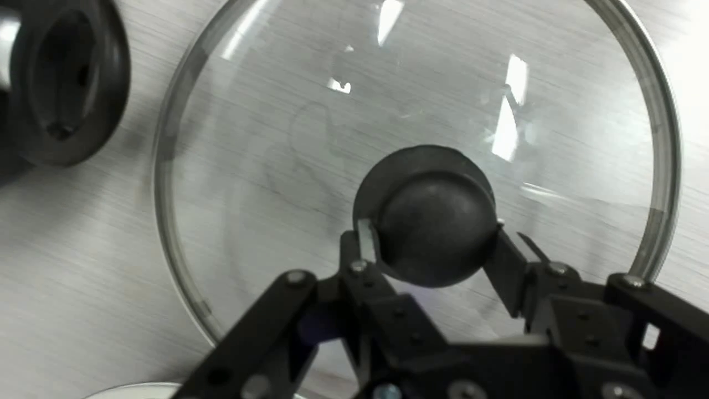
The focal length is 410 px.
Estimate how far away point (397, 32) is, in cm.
25.4
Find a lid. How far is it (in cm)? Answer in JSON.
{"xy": [321, 83], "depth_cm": 26.2}
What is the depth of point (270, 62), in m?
0.262
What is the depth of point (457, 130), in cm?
26.0
